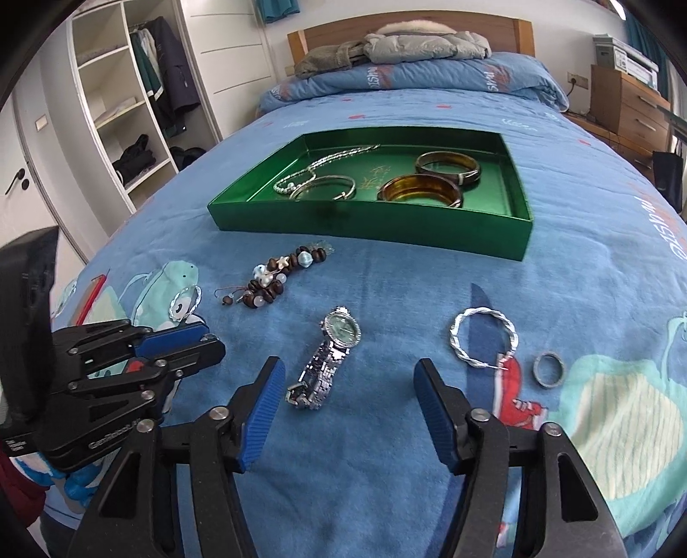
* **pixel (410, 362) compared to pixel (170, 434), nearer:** Pixel (170, 434)
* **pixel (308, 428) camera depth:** 12 cm
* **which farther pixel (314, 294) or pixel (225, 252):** Pixel (225, 252)
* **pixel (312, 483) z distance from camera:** 10 cm
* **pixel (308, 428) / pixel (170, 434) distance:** 7 cm
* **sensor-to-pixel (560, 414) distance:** 9 cm
